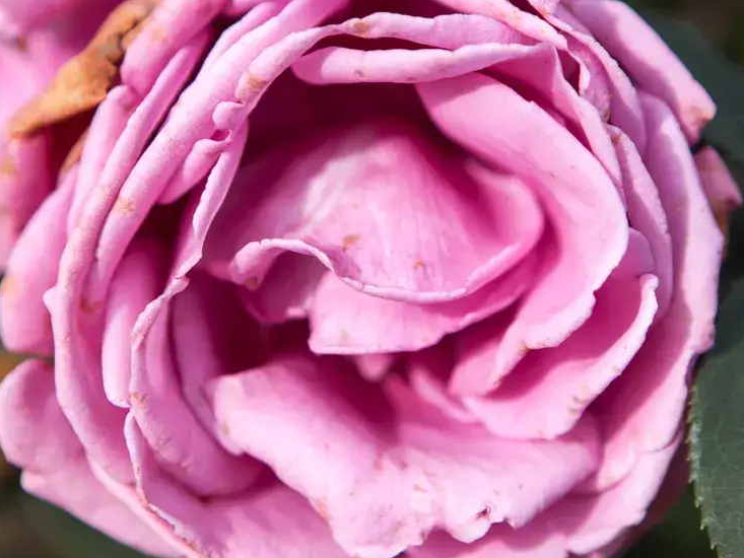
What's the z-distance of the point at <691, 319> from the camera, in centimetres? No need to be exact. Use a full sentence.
The distance between the lens and the point at <691, 319> is 19 cm.
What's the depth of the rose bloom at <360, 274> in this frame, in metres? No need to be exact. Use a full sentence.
Relative to the camera, the rose bloom at <360, 274> sits at a depth of 0.19 m.
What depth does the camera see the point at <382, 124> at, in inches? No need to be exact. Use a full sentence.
Seen from the camera, the point at <382, 124> lies at a depth of 8 in.
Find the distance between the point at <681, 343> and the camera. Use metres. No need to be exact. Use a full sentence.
The point at <681, 343> lies at roughly 0.19 m from the camera.
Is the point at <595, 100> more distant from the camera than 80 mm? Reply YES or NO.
YES
